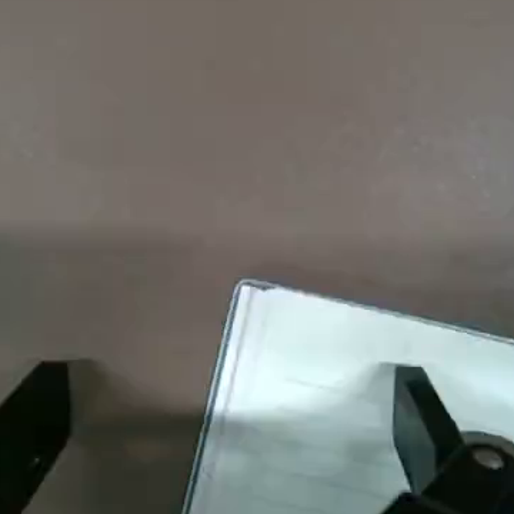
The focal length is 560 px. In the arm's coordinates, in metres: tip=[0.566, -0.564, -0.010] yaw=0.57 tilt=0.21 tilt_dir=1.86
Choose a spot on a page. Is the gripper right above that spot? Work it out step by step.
Page: pixel (477, 413)
Going straight down, the gripper lands at: (234, 371)
Gap right in the picture ≈ 0.062 m
Gap up in the picture ≈ -0.007 m
Picture right, in the arm's axes = (cos(yaw), sin(yaw)) = (cos(0.57), sin(0.57)) = (0.842, 0.540)
Picture up, in the arm's axes = (-sin(yaw), cos(yaw)) = (-0.540, 0.842)
Move = gap right × picture right + gap up × picture up = 0.062 × (0.842, 0.540) + (-0.007) × (-0.540, 0.842) = (0.056, 0.028) m
Target = tip + move = (0.566, -0.564) + (0.056, 0.028) = (0.622, -0.536) m
Length of the move = √(0.056² + 0.028²) = 0.063 m
Lined up (within 0.02 m)? 0.063 ≥ 0.02, so no
